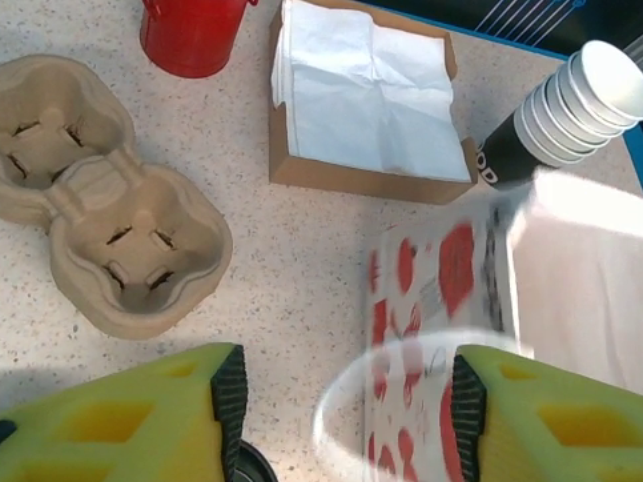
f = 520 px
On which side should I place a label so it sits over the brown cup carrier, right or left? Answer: left
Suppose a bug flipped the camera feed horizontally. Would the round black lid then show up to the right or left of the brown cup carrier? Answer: left
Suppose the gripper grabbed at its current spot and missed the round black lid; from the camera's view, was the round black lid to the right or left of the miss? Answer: left
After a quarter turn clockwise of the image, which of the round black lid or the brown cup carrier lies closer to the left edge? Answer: the round black lid
